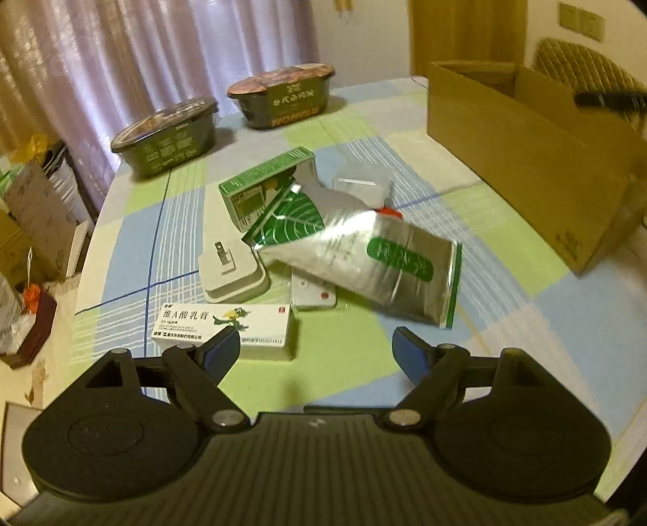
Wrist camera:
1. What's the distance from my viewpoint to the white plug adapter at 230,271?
26.8cm
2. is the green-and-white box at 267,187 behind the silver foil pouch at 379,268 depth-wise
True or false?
True
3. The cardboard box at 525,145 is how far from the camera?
25.3cm
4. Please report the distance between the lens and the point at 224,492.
3.8cm
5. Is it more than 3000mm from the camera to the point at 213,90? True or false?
False
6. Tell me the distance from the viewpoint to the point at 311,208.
26.4cm
